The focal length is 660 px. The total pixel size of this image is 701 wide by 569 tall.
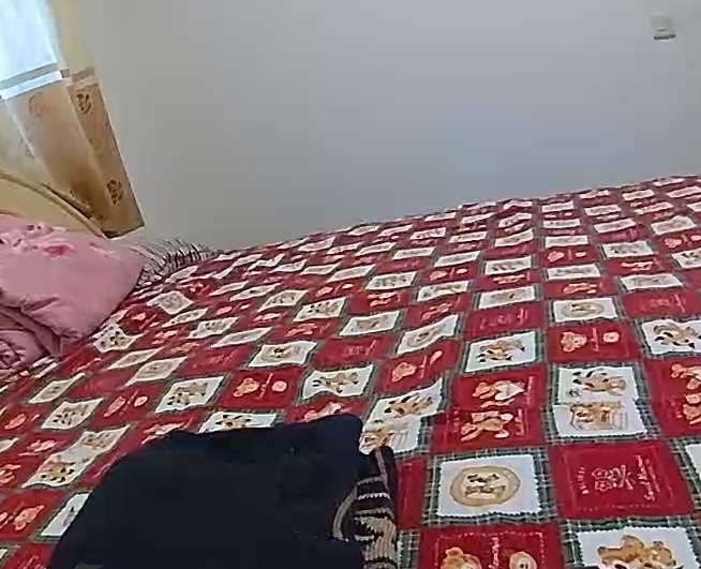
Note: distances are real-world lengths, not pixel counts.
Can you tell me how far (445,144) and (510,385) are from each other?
1815mm

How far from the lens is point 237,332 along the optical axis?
1.023 m

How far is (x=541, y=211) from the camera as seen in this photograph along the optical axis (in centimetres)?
142.5

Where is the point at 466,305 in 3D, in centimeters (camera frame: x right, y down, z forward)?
(15.4, 2.7, 86.5)

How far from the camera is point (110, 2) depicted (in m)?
2.281

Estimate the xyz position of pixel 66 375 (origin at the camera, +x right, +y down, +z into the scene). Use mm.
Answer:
(-461, 137, 997)

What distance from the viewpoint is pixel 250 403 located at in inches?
28.69

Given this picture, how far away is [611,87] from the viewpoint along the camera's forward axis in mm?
2205

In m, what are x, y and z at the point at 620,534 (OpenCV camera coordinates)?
(0.171, 0.150, 0.366)

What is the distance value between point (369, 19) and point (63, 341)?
1627 millimetres

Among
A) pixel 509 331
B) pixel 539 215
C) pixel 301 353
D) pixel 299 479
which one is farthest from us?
pixel 539 215

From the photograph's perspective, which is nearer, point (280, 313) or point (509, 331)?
point (509, 331)

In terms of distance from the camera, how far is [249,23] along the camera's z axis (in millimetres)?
2277

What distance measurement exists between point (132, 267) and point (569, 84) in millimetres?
1620

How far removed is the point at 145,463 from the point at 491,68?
208.8cm

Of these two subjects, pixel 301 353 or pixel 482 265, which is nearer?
pixel 301 353

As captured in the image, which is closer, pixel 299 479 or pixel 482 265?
pixel 299 479

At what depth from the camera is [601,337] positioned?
0.661m

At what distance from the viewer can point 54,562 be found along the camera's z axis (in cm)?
38.2

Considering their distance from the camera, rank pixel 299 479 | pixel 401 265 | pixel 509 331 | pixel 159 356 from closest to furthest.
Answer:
pixel 299 479 → pixel 509 331 → pixel 159 356 → pixel 401 265

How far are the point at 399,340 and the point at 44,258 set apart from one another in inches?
34.45

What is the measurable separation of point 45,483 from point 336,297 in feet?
1.845

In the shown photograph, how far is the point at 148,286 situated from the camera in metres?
1.603
